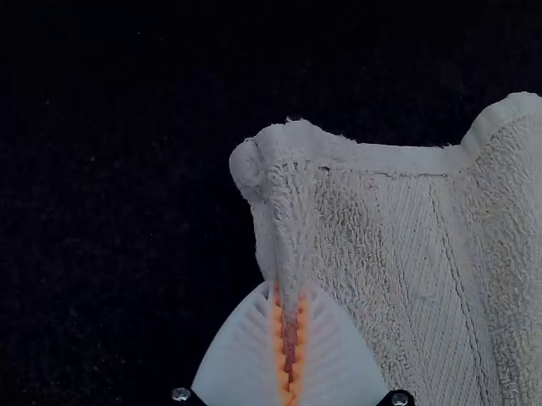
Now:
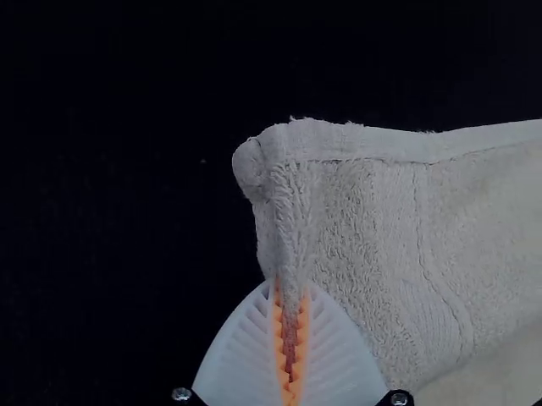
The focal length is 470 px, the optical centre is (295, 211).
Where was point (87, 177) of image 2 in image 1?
[44, 344]
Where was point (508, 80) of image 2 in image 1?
out of view
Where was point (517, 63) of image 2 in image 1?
out of view
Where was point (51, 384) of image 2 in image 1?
out of view
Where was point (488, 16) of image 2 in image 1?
out of view
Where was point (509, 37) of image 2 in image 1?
out of view
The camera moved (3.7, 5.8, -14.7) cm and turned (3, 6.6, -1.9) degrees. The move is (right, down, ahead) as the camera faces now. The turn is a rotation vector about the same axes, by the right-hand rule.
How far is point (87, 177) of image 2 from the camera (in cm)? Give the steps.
Same point in image 1: (44, 344)
Lens distortion: too large to triangulate
Depth ≈ 24.0 cm
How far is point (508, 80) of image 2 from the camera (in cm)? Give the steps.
Same point in image 1: out of view, so can't triangulate
Depth ≈ 38.8 cm
